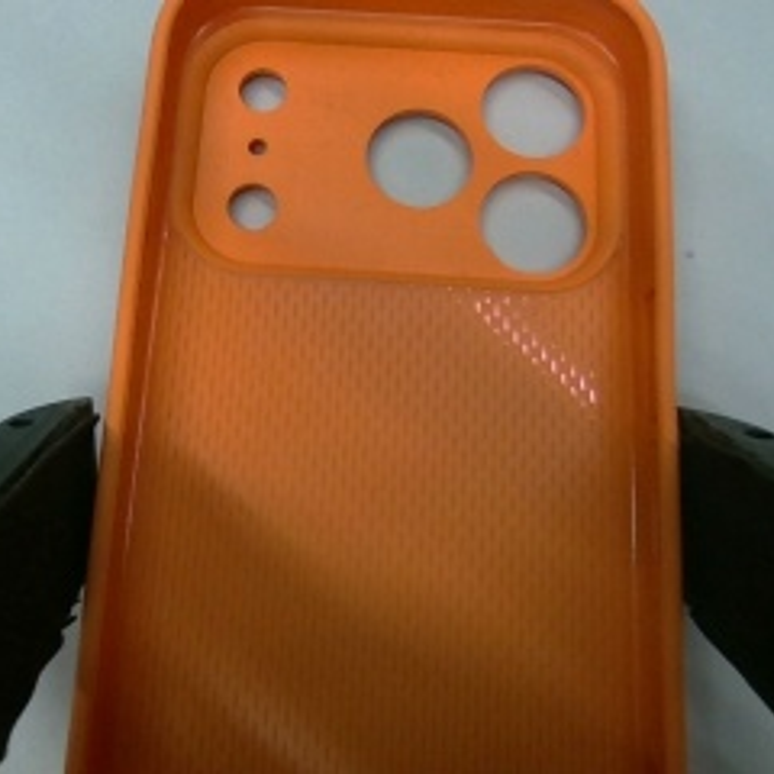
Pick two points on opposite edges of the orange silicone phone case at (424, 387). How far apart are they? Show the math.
Real size: about 6.9 cm
Opposite edges: (111, 387), (672, 387)
Apparent size = 672 - 111 = 561 px
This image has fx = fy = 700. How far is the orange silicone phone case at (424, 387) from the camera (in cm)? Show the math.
Distance = focal length * real size / apparent size = 700 * 6.9 / 561 = 8.6 cm
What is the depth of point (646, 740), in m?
0.081
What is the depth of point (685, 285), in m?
0.105
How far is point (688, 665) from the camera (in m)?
0.085
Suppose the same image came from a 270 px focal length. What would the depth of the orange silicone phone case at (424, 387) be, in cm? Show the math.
Distance = focal length * real size / apparent size = 270 * 6.9 / 561 = 3.3 cm
